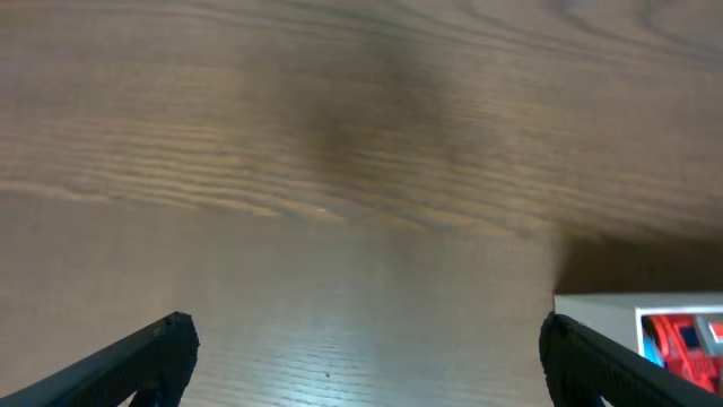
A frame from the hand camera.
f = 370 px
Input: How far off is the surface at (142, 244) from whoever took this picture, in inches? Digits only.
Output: 13.1
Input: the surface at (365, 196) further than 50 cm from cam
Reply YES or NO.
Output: NO
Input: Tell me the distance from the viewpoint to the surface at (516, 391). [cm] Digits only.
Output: 32.1
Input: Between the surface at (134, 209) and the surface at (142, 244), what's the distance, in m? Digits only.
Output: 0.034
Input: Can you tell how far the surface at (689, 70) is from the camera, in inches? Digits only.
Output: 14.9
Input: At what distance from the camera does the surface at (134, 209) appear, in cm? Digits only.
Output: 33.7
